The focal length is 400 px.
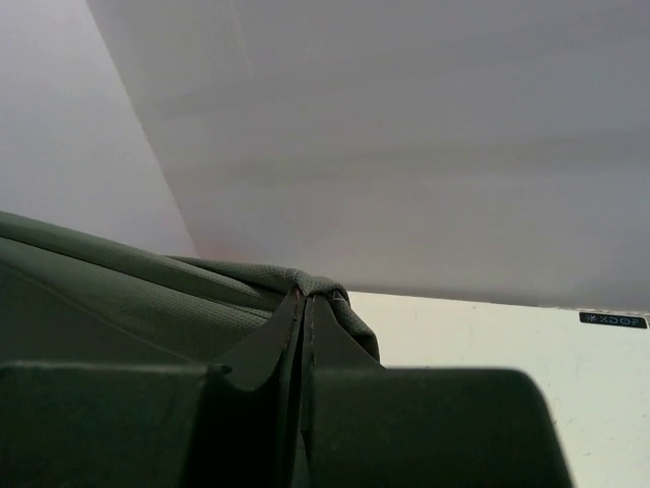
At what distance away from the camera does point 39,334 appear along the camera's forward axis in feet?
0.779

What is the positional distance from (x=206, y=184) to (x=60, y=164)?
342mm

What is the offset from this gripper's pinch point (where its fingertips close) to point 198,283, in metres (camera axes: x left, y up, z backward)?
(0.055, 0.001, -0.043)

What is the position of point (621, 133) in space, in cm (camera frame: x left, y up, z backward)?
(-50.0, 19.7, -66.5)

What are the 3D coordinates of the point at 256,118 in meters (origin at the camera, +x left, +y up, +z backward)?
(0.160, 0.304, -0.918)

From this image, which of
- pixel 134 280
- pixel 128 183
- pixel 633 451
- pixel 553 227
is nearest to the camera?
pixel 134 280

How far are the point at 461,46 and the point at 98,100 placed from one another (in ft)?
2.721

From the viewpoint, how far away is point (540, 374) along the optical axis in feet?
2.386

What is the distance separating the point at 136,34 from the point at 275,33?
0.367 metres

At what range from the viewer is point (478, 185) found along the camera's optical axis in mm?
804

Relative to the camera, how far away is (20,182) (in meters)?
0.809

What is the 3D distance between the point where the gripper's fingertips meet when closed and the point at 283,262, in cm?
99.5

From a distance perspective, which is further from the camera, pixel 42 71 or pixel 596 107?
pixel 42 71

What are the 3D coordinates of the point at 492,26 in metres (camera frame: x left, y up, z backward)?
(-0.276, 0.369, -0.651)

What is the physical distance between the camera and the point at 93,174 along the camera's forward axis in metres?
0.949

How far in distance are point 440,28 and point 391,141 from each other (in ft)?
0.729

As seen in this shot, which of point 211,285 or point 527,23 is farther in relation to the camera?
point 527,23

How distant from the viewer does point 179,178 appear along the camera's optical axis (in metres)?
1.120

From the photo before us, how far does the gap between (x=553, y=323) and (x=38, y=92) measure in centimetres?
118.7

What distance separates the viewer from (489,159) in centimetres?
77.0

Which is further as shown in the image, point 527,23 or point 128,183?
point 128,183

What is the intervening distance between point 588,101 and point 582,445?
554 millimetres

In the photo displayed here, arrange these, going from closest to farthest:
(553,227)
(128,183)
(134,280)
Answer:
(134,280) → (553,227) → (128,183)

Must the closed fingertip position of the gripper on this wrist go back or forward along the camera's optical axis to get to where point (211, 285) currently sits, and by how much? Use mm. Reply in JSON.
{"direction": "forward", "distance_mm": 39}

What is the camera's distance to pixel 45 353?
23.8 centimetres

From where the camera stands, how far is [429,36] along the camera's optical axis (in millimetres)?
694

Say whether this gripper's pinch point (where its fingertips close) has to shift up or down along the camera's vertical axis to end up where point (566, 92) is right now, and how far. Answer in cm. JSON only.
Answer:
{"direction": "up", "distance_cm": 28.3}
